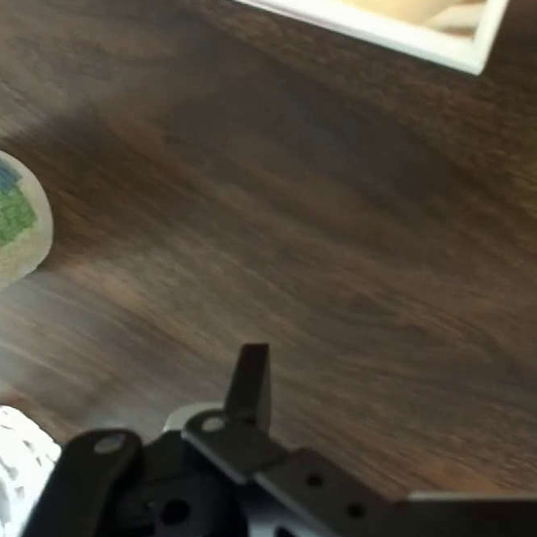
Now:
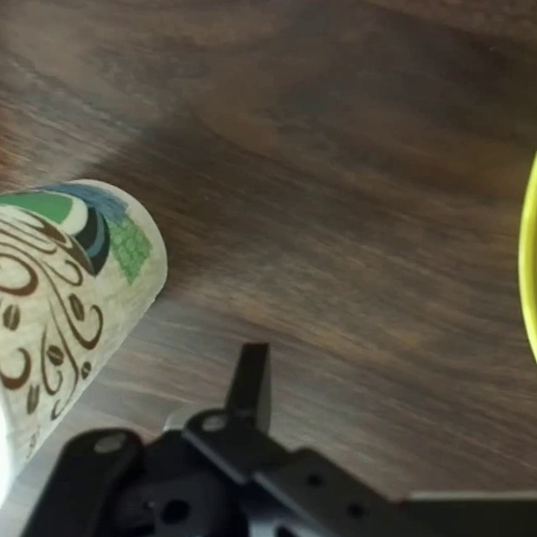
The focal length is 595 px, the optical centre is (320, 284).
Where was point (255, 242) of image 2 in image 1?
[133, 233]
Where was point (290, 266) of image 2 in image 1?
[160, 261]
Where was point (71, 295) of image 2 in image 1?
out of view
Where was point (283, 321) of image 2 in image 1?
[147, 309]
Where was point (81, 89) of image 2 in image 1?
[1, 69]
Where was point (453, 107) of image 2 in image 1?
[311, 149]
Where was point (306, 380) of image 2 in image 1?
[161, 367]
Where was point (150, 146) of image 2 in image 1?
[53, 131]
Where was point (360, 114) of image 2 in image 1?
[235, 140]
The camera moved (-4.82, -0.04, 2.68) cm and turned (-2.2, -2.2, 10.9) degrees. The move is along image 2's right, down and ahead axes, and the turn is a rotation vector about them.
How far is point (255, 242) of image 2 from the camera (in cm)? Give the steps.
Same point in image 1: (133, 233)
Lens distortion: small
Corrected for the turn = (133, 233) rotated by (2.2, 2.2, -10.9) degrees = (149, 245)
Shift in x = 149 - 255 = -106 px
Pixels from centre = 149 - 320 = -171 px
Depth = (focal length * move right - pixels from centre * move ahead) / shift = (595 * (-4.82) - (-171) * 2.68) / (-106) = (-2867.9 - (-458.28)) / (-106) = -2409.62 / (-106) = 22.7 cm
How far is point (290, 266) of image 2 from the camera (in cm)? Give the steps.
Same point in image 1: (160, 261)
Lens distortion: small
Corrected for the turn = (160, 261) rotated by (2.2, 2.2, -10.9) degrees = (180, 267)
Shift in x = 180 - 290 = -110 px
Pixels from centre = 180 - 320 = -140 px
Depth = (focal length * move right - pixels from centre * move ahead) / shift = (595 * (-4.82) - (-140) * 2.68) / (-110) = (-2867.9 - (-375.2)) / (-110) = -2492.7 / (-110) = 22.7 cm
